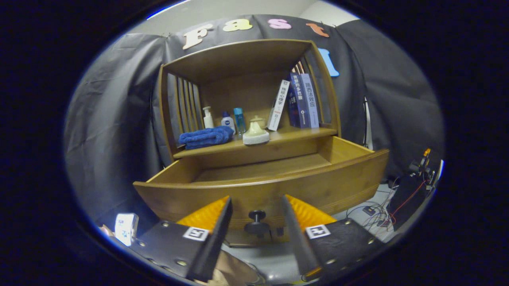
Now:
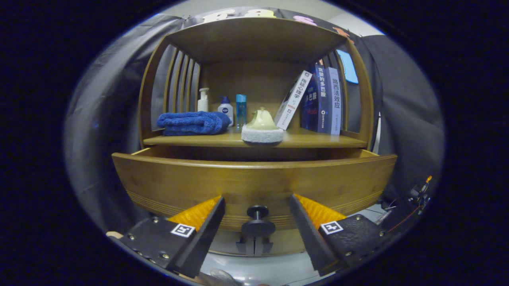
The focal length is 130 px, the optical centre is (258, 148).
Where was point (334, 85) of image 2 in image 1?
[307, 88]
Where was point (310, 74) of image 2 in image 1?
[288, 82]
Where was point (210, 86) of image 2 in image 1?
[210, 103]
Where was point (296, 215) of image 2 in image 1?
on the gripper
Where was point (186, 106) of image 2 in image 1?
[195, 123]
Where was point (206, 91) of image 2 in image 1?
[208, 109]
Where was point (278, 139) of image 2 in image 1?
[266, 140]
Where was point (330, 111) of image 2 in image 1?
[308, 110]
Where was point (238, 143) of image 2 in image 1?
[241, 147]
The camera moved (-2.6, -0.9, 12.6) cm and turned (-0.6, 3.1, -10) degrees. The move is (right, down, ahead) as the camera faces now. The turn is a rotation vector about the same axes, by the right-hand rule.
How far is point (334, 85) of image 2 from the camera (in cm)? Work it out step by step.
In image 1: (307, 88)
Lens distortion: too large to triangulate
Estimated depth ≈ 30.1 cm
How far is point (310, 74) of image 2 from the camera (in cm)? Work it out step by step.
In image 1: (288, 82)
Lens distortion: too large to triangulate
Estimated depth ≈ 34.7 cm
